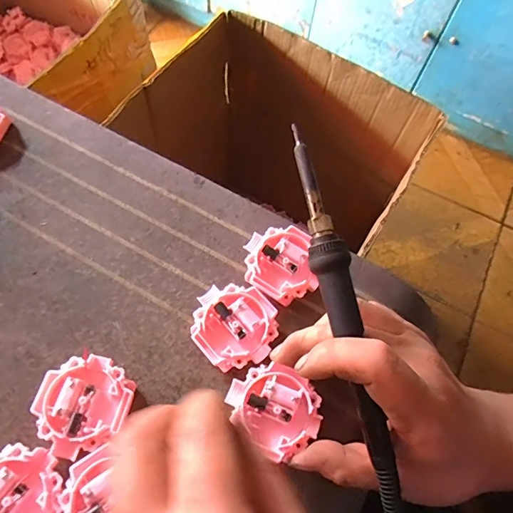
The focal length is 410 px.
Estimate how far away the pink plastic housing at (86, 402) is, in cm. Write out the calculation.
Edge pixels: (40, 439), (121, 367)
Real span ≈ 6.3 cm
Apparent span = √((121 − 40)² + (439 − 367)²) = 108 px
Distance = focal length × real span / apparent span = 410 × 6.3 / 108 = 23.9 cm
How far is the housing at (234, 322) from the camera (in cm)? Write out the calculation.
Edge pixels: (230, 283), (230, 370)
Real span ≈ 5.6 cm
Apparent span = 370 − 283 = 87 px
Distance = focal length × real span / apparent span = 410 × 5.6 / 87 = 26.4 cm
